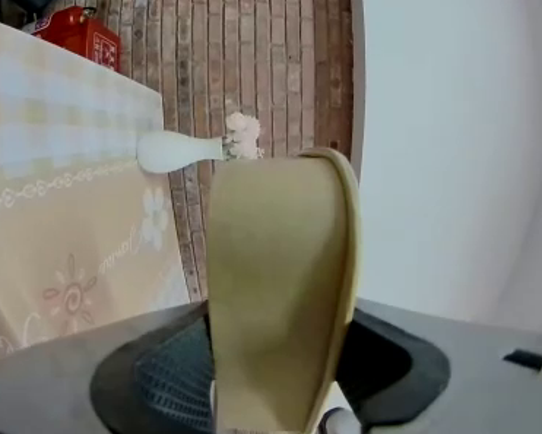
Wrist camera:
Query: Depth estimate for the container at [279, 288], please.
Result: 3.3 in.
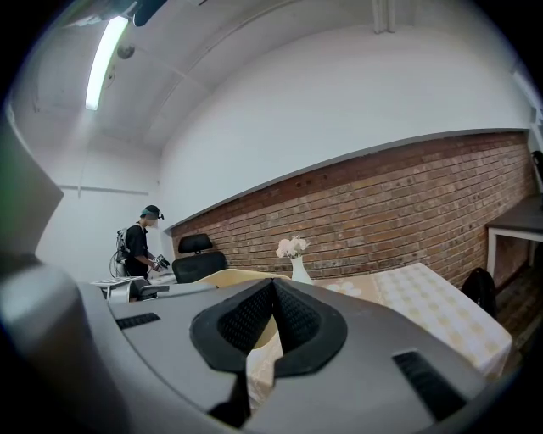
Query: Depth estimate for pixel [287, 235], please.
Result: 37.9 in.
